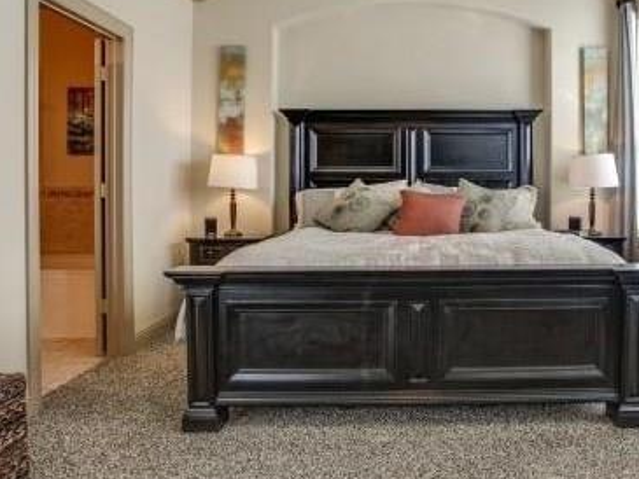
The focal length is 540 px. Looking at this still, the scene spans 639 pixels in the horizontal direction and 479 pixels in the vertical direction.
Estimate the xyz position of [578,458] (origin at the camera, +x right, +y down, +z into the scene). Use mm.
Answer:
(1029, 872, 2056)

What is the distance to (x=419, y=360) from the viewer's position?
2.46 meters

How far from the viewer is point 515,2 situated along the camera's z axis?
4292mm

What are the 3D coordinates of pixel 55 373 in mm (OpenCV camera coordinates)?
(-1534, 782, 3628)

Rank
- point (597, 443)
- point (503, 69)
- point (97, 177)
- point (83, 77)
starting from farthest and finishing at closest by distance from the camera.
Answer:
point (83, 77) → point (503, 69) → point (97, 177) → point (597, 443)

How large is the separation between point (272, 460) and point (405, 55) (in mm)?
3555

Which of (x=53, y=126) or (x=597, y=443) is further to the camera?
(x=53, y=126)

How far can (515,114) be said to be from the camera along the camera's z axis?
14.0 feet

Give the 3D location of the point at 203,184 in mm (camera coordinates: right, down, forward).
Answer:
(-954, -488, 4840)

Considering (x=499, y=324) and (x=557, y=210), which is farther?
(x=557, y=210)

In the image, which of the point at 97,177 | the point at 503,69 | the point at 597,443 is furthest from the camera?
the point at 503,69

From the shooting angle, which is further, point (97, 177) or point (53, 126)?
point (53, 126)

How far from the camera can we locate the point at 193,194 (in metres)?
4.87

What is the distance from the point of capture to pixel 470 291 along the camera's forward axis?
7.86 feet

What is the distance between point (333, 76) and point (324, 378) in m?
3.05

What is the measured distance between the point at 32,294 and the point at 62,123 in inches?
111

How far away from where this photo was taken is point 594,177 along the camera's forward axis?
388 centimetres

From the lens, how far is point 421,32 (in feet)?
15.0

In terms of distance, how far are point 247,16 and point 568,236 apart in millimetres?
3346

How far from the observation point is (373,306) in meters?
2.47

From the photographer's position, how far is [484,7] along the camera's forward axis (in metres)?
4.36

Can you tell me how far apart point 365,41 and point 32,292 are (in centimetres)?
319

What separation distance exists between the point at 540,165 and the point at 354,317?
279 centimetres
